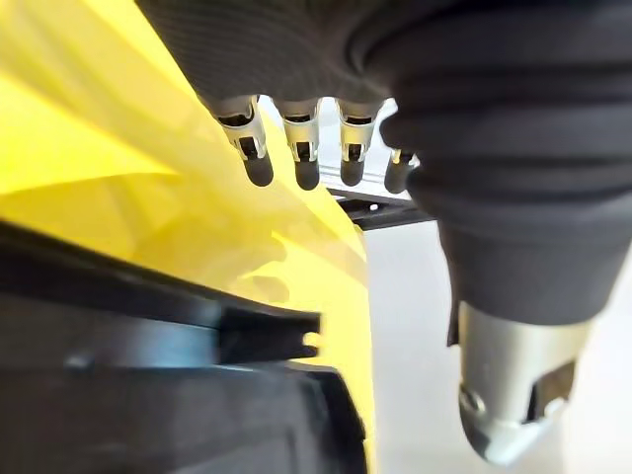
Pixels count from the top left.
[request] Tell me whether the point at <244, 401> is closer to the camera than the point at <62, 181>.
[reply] no
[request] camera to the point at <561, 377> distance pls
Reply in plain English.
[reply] Roughly 7.8 cm.
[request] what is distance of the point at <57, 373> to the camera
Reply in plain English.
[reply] It's about 9.2 cm away.
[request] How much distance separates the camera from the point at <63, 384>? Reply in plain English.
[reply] The depth is 9.3 cm.
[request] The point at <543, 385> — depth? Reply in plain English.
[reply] Maybe 8.0 cm.
